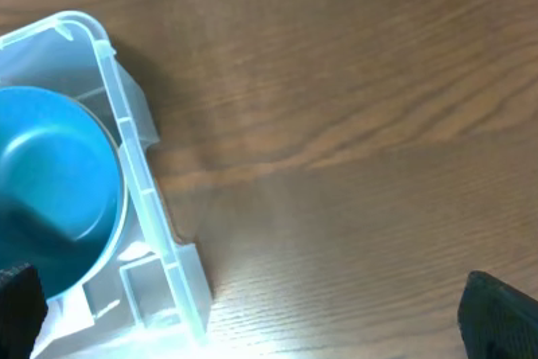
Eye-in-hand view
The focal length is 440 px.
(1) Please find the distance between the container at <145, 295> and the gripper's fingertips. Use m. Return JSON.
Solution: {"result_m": 0.348}
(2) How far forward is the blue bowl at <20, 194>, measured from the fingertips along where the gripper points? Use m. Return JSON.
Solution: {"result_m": 0.268}
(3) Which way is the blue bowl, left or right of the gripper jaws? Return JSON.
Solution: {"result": "left"}
